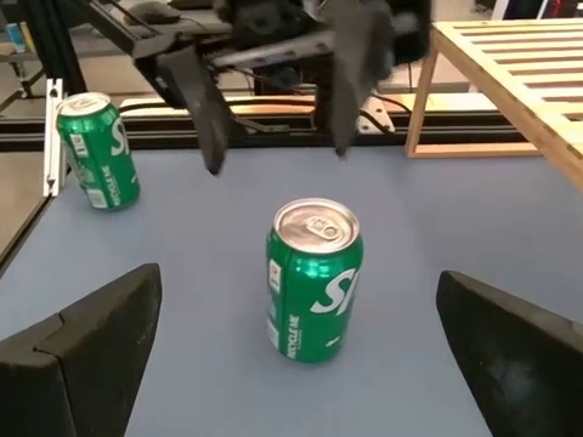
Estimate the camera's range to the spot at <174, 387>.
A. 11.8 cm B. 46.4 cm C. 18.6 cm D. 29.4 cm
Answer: D
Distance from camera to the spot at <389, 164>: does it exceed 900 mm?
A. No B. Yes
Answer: A
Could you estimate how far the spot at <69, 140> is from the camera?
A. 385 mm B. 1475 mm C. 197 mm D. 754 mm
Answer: A
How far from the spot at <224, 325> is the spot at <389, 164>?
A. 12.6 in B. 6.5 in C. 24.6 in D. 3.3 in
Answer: A
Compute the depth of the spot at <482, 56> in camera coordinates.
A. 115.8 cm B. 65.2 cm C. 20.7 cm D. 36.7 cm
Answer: D
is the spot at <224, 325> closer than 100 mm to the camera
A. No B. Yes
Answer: A
